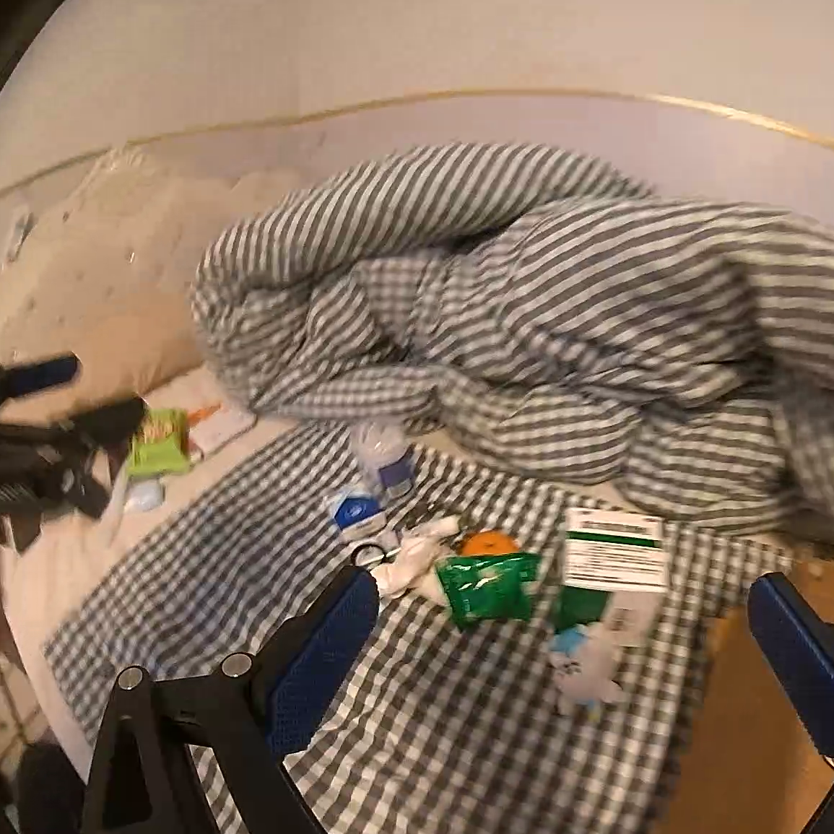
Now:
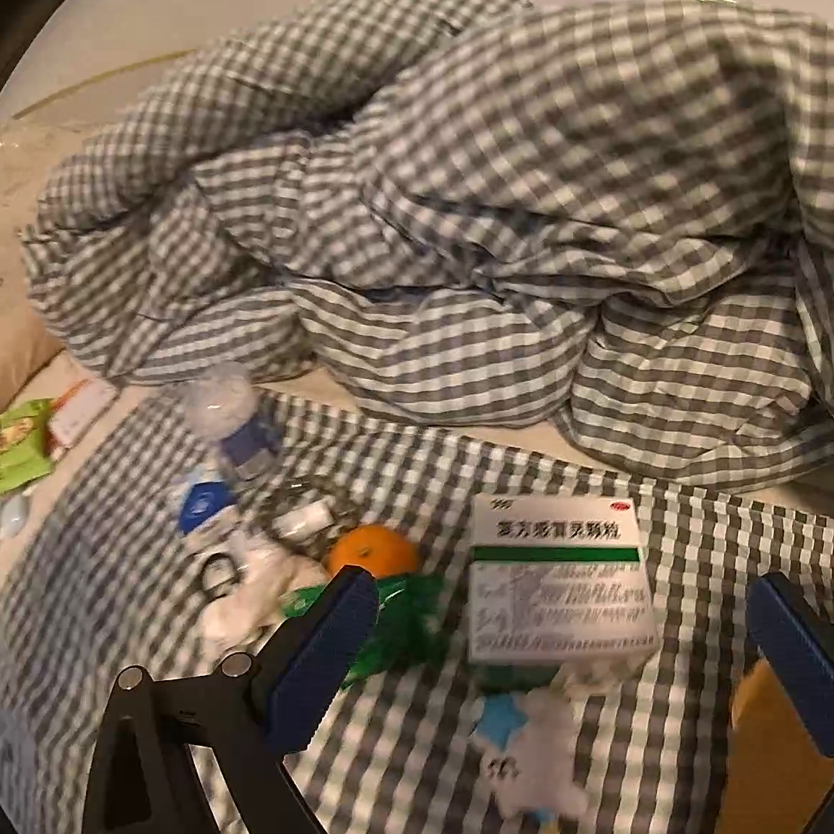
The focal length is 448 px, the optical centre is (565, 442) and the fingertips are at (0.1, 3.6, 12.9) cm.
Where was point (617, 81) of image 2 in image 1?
[661, 270]
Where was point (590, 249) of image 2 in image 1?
[643, 370]
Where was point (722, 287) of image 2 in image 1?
[727, 394]
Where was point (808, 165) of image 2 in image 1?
[767, 321]
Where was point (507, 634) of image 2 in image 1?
[579, 596]
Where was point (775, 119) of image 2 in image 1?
[751, 292]
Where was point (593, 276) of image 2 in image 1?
[643, 388]
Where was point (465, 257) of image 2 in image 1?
[562, 367]
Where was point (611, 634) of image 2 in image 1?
[642, 606]
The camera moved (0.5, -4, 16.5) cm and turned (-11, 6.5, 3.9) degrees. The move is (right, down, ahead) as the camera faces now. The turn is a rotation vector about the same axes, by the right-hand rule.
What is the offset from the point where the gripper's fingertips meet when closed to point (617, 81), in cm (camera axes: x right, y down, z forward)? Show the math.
Same point in image 1: (661, 270)
Lens distortion: too large to triangulate
Depth by eye ~ 17.2 cm
Right of the camera ~ 2.6 cm
Down from the camera ~ -18.4 cm
Offset = (right, down, depth) - fingertips = (2.6, -18.4, 17.2) - (0.1, 3.6, 12.9) = (2.5, -22.0, 4.3) cm
Is that point where the fingertips would close? no
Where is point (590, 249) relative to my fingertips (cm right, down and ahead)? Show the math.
Same point in image 1: (643, 370)
Lens distortion: too large to triangulate
Depth by eye ~ 25.5 cm
Right of the camera ~ 1.5 cm
Down from the camera ~ -11.8 cm
Offset = (right, down, depth) - fingertips = (1.5, -11.8, 25.5) - (0.1, 3.6, 12.9) = (1.4, -15.4, 12.6) cm
Is that point where the fingertips would close? no
